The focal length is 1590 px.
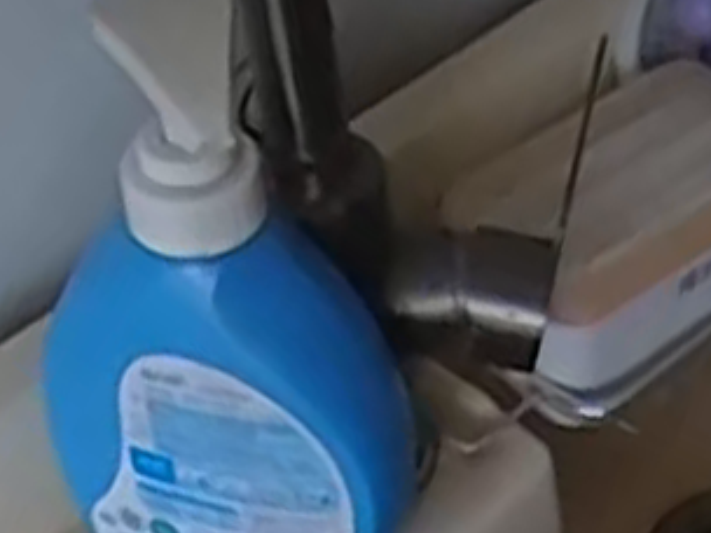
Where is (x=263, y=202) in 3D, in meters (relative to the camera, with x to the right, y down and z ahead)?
(-0.023, -0.016, 0.402)

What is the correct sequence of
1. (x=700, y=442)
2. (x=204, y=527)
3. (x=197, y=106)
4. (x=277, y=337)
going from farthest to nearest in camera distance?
1. (x=700, y=442)
2. (x=204, y=527)
3. (x=277, y=337)
4. (x=197, y=106)

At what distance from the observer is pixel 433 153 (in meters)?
0.74

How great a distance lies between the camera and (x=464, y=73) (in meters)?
0.70

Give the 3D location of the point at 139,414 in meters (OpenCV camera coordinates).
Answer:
(-0.059, 0.041, 0.438)

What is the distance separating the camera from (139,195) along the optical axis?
1.304 feet

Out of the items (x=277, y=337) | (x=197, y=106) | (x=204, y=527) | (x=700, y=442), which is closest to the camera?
(x=197, y=106)

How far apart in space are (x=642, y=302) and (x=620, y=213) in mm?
37

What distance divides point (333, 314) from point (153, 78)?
9.9 cm

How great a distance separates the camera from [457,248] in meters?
0.47

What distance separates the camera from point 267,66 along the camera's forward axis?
41.9cm

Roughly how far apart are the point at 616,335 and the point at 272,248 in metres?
0.17

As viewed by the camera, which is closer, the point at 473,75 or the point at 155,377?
the point at 155,377

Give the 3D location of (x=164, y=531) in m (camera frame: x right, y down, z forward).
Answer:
(-0.056, 0.078, 0.471)

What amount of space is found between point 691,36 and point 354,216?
21.8cm

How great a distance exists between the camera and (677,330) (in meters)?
0.55

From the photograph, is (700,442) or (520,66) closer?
(520,66)

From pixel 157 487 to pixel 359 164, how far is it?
0.357 ft

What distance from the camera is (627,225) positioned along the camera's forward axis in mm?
567

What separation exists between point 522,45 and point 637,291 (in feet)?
0.53

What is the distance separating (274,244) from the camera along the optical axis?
41.0 cm

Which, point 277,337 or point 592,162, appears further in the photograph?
point 592,162

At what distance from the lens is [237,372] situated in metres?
0.42
